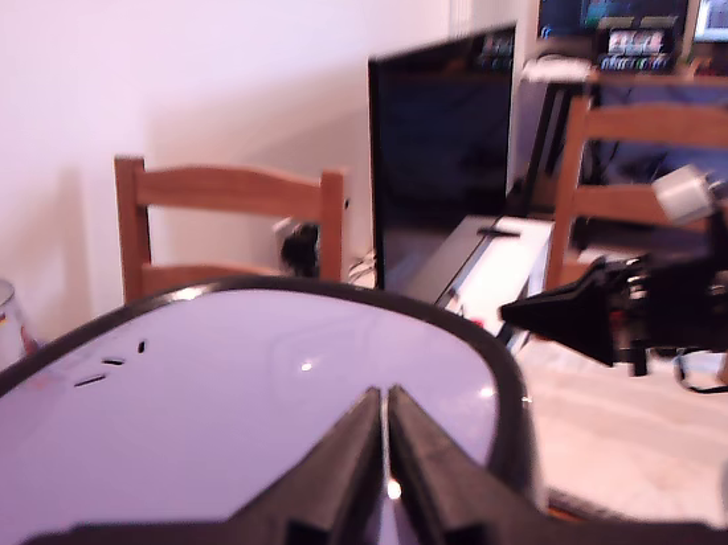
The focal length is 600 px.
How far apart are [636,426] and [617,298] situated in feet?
1.692

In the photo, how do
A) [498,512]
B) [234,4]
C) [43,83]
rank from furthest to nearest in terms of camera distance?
[234,4], [43,83], [498,512]

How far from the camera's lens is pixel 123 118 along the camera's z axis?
0.780m

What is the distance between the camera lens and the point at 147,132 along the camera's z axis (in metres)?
0.817

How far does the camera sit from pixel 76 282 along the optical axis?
0.755m

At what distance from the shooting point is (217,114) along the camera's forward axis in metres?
0.935

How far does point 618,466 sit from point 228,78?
0.788 meters

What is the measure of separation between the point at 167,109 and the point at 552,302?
0.636 metres

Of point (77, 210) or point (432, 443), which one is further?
point (77, 210)

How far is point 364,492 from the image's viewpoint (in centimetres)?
10.0

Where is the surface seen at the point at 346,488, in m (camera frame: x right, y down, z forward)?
(-0.003, 0.032, 0.088)

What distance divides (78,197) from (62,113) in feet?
0.336

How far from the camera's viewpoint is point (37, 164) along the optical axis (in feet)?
2.246

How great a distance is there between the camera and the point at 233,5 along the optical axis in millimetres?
927

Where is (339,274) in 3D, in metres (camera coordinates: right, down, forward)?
(-0.027, 0.002, 0.649)

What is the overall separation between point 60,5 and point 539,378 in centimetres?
82.1

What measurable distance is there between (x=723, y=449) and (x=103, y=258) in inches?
33.22

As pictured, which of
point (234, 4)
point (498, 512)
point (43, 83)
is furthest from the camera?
point (234, 4)

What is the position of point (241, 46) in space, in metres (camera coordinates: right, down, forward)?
(-0.197, -0.363, 0.959)

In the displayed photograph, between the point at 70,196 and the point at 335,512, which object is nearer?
the point at 335,512

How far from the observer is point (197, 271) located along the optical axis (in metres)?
0.710

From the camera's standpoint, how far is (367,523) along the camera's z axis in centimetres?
10.2
